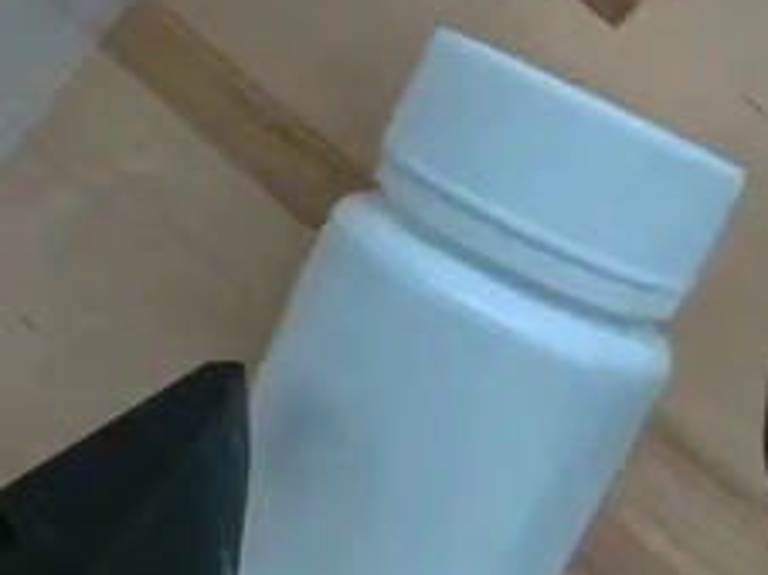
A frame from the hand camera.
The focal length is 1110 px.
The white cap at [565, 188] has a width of 18 millimetres.
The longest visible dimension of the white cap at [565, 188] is 34 millimetres.
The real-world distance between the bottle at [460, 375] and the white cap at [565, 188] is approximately 20 millimetres.
